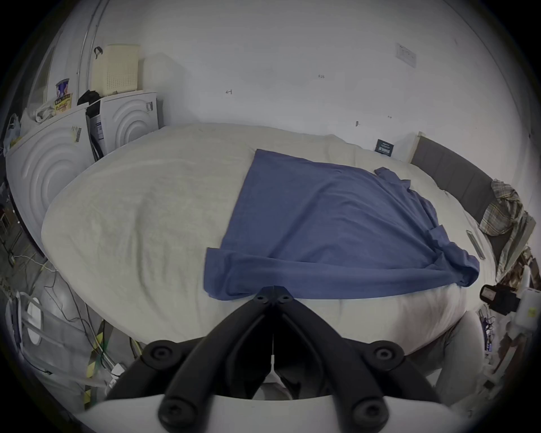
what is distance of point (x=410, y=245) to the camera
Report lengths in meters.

About 0.251 m.

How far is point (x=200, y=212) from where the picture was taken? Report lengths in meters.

About 0.263 m.

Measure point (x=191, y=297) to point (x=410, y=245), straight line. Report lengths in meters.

About 0.400 m.

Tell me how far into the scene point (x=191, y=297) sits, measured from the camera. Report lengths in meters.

About 0.157 m.

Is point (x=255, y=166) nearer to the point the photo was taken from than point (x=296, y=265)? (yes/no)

No.

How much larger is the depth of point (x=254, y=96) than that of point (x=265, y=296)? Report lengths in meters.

About 0.851 m.

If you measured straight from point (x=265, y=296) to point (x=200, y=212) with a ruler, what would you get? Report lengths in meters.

About 0.216 m.

